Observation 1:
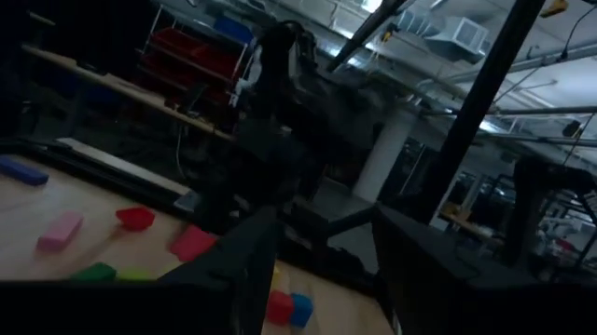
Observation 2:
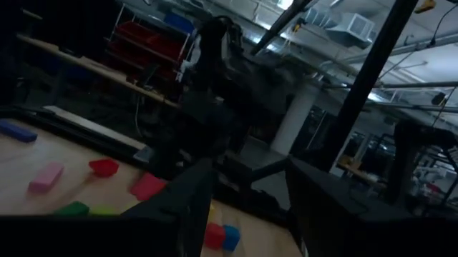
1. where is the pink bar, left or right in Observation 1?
left
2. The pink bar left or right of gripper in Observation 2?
left
